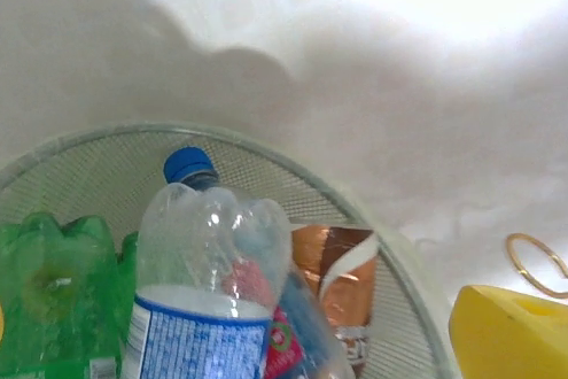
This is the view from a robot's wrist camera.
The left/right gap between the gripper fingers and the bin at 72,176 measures 8.6 cm to the left.
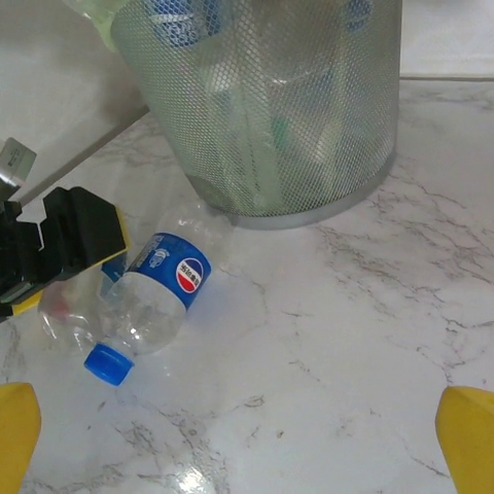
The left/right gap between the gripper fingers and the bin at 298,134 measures 4.4 cm to the right.
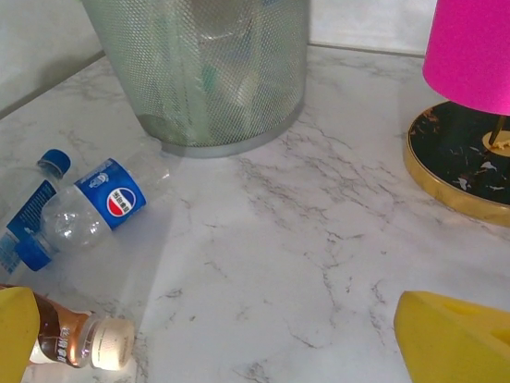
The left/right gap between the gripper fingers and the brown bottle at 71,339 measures 9.5 cm to the left.
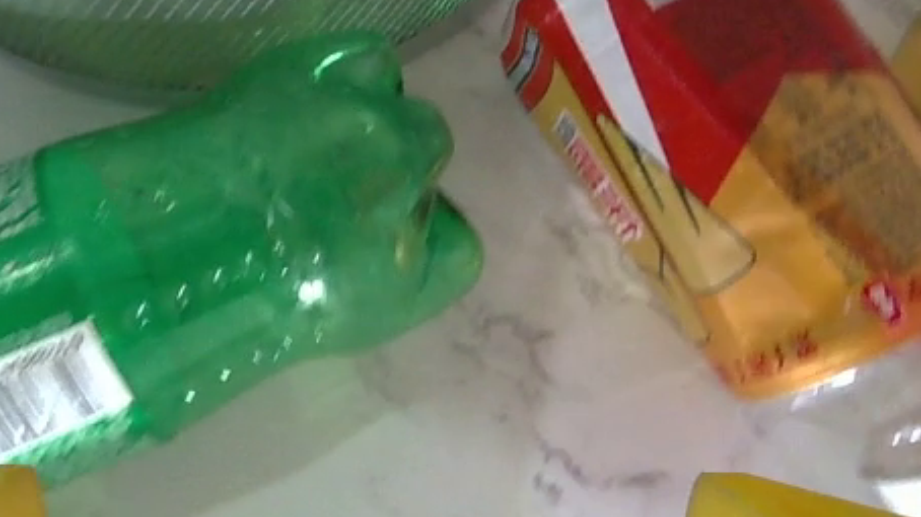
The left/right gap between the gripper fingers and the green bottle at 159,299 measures 3.5 cm to the left.
